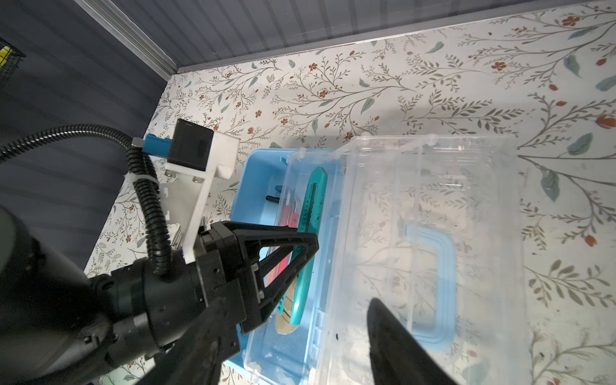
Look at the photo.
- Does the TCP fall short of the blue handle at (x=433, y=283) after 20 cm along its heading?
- No.
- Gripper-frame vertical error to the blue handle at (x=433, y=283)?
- 12.6 cm down.
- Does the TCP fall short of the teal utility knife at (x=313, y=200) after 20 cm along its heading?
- No.
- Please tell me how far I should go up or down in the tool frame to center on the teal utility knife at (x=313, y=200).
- 2.7 cm down.
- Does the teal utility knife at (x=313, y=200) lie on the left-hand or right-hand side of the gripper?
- Right.
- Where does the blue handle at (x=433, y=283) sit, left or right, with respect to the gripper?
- Right.
